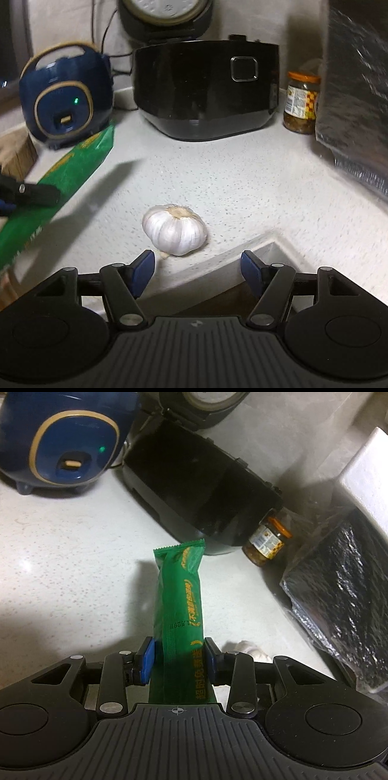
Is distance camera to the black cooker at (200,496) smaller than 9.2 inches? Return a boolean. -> False
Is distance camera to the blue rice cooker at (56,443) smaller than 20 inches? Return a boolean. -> True
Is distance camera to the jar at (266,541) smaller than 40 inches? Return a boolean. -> True
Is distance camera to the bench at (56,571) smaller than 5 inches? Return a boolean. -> False
